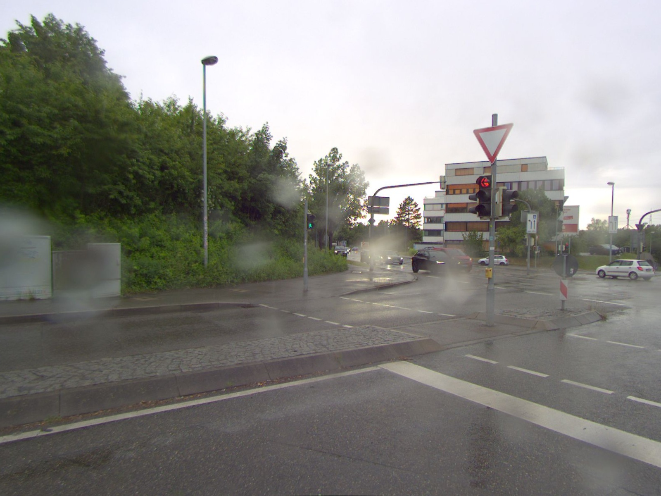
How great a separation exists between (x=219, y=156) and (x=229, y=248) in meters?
5.11

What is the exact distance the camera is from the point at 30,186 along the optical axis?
42.8 ft

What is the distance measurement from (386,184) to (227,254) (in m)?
15.8

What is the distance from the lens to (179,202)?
1924cm

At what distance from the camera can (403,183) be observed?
29.9m

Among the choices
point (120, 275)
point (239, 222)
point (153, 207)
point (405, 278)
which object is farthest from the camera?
point (239, 222)

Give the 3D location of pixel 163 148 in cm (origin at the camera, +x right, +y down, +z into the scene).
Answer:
(-704, -404, 1738)

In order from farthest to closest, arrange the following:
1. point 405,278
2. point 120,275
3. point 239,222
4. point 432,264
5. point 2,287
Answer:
point 432,264 > point 239,222 > point 405,278 > point 120,275 > point 2,287

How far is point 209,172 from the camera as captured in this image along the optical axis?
60.4 ft

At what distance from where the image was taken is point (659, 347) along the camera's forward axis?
645 cm

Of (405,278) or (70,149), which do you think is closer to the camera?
(70,149)

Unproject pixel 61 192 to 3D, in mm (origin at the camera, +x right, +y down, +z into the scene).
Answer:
(-9062, -1781, 13916)

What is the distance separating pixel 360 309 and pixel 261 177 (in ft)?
42.2

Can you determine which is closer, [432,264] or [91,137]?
[91,137]

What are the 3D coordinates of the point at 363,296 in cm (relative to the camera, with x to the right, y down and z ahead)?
(107, 151, 1298)

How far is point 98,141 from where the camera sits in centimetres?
1404

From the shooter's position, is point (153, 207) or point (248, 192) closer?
point (153, 207)

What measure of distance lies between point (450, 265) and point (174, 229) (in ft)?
60.2

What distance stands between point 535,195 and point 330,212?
32.0 meters

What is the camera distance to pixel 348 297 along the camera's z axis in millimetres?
12801

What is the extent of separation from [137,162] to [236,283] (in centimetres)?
558

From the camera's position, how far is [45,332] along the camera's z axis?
1059cm

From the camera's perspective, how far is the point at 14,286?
1028cm
